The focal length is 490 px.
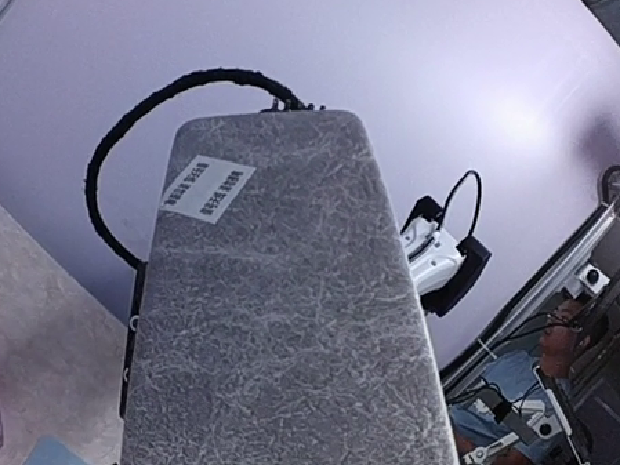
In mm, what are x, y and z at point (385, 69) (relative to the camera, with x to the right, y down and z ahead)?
(118, -252, 723)

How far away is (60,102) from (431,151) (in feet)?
1.997

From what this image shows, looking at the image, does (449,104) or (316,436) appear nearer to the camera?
(316,436)

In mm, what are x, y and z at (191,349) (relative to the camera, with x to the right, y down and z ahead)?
(-24, 24, 96)

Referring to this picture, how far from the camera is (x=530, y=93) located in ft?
2.400

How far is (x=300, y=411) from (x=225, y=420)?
0.014 meters

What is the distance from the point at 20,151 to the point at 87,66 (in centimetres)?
18.8

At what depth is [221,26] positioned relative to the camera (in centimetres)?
70.6

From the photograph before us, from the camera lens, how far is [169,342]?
9.7cm

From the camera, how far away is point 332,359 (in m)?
0.096

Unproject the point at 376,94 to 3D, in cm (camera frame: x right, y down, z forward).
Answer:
(10.3, -21.3, 72.9)

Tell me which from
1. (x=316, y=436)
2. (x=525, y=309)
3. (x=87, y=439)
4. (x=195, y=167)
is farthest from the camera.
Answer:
(x=525, y=309)

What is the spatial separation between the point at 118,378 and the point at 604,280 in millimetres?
777

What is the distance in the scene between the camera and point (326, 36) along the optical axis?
28.08 inches

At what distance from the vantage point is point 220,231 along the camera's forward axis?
0.120 m

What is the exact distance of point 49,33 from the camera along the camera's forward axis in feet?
2.287

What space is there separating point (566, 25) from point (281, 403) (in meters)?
0.864

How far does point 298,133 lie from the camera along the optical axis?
0.149 m

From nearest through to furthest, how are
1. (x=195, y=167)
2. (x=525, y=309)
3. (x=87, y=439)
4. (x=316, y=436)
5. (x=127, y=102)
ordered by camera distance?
(x=316, y=436), (x=195, y=167), (x=87, y=439), (x=127, y=102), (x=525, y=309)

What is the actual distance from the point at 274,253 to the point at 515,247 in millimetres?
746

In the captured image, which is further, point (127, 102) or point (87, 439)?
point (127, 102)

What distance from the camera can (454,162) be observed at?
0.748 m

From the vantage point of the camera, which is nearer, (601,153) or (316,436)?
(316,436)
